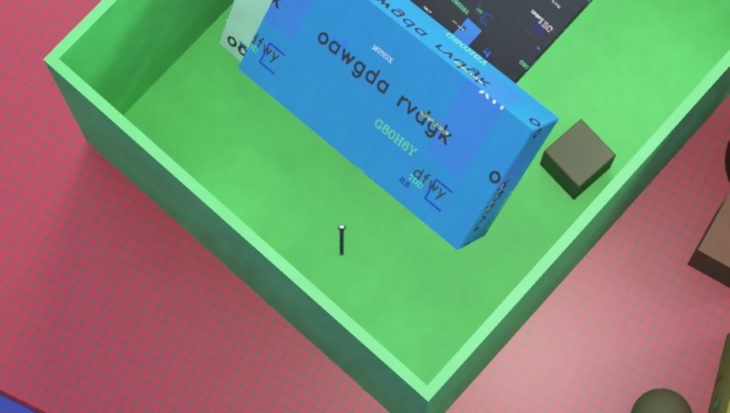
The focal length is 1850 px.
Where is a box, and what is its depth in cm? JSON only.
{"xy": [403, 105], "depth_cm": 107.5}
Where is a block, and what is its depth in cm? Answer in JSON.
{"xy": [577, 159], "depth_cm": 120.3}
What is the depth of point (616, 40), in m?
1.259
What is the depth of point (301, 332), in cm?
120.6
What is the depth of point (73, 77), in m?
1.078
